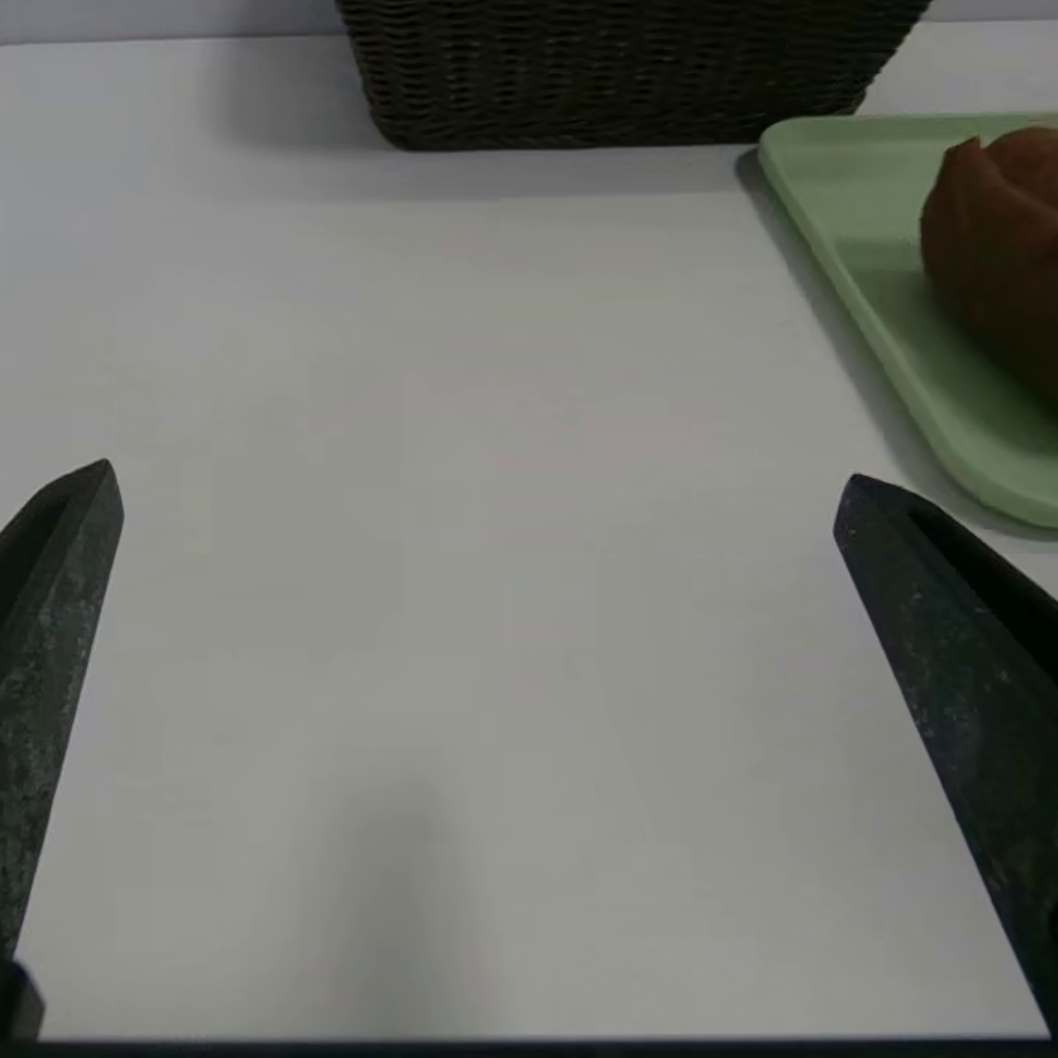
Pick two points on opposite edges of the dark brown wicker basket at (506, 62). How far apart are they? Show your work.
Real size ≈ 23.9 cm
Opposite edges: (359, 63), (883, 63)
Size in the image = 883 − 359 = 524 px
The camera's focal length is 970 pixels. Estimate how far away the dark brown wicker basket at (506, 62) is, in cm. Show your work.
Distance = focal length × real size / size in the image = 970 × 23.9 / 524 = 44.2 cm
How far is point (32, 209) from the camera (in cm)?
44.2
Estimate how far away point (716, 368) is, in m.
0.346
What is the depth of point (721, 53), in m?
0.430
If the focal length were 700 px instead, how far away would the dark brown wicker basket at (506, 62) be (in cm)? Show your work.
Distance = focal length × real size / size in the image = 700 × 23.9 / 524 = 31.9 cm
